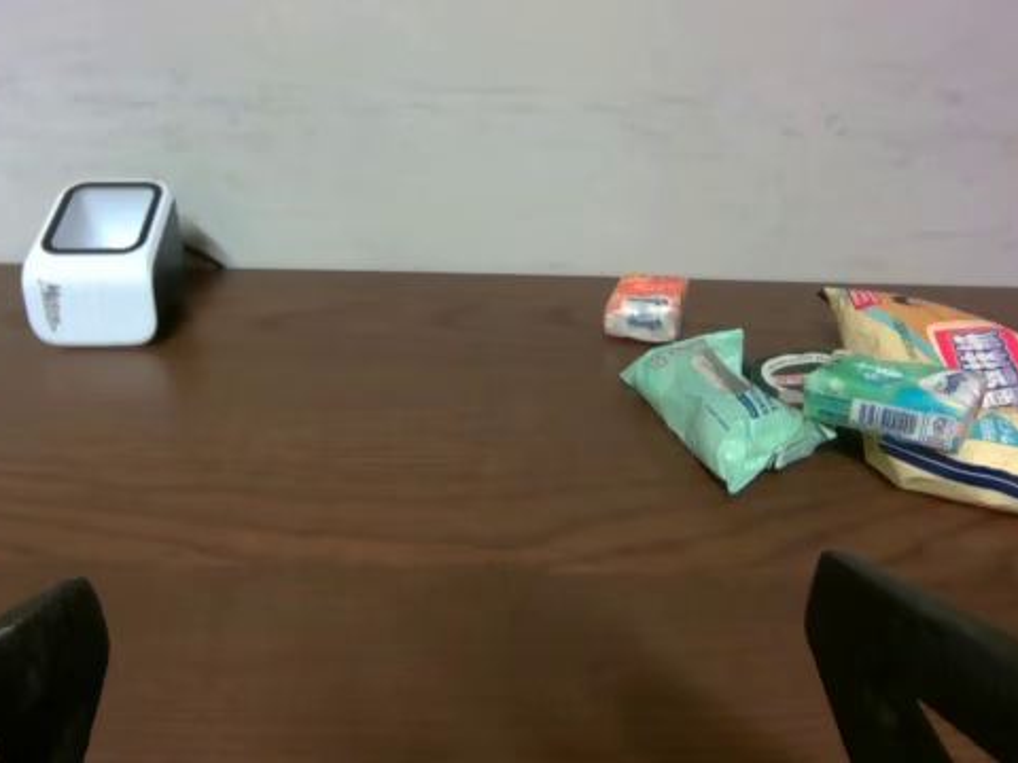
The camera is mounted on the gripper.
From the camera's point of view, is the scanner or the teal pack farther away?
=> scanner
need width of the orange packet located at (647, 308)
I need it in millimeters. Number only.
=> 53
Which is the far one, the orange packet located at (647, 308) or the green packet located at (726, 403)?
=> orange packet
How far off is the yellow bag from whoever took this picture? I need it in millimeters. Number only.
=> 365
